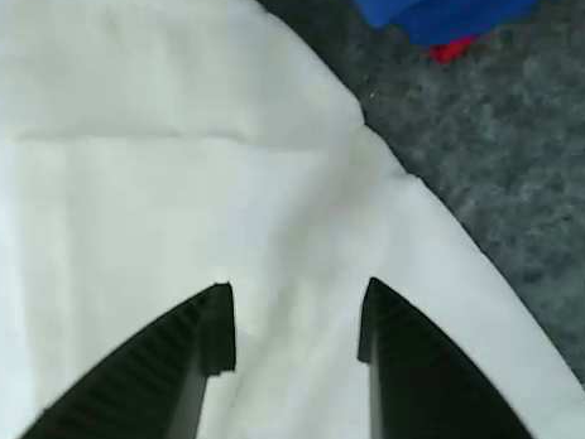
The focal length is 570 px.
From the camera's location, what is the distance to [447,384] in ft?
0.322

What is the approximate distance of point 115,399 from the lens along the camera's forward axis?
0.307 feet

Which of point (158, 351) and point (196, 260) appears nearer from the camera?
point (158, 351)

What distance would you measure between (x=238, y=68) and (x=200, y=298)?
61 millimetres

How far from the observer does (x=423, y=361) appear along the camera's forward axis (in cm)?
10.5

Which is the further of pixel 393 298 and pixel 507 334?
pixel 507 334

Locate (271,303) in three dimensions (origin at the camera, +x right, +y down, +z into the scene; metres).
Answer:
(-0.006, 0.025, 0.167)

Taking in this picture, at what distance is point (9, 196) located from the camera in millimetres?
155

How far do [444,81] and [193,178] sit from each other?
75 millimetres

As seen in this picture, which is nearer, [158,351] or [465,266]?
[158,351]

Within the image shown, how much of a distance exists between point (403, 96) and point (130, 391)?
4.30 inches

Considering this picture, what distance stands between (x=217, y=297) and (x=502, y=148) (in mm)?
94

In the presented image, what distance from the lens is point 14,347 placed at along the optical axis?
172mm

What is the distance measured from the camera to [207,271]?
0.162 m

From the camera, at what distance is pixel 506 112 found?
0.164 meters

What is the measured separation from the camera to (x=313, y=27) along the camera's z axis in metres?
0.158

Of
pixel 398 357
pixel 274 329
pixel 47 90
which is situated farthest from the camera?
pixel 274 329

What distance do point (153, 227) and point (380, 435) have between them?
0.095 metres

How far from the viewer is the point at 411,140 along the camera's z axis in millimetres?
165

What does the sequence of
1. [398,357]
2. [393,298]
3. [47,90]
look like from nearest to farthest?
[398,357] → [393,298] → [47,90]

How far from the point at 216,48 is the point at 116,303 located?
0.258ft

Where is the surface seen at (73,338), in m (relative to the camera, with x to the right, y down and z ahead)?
(-0.066, 0.036, 0.171)

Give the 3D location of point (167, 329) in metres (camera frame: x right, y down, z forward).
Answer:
(-0.025, 0.022, 0.113)
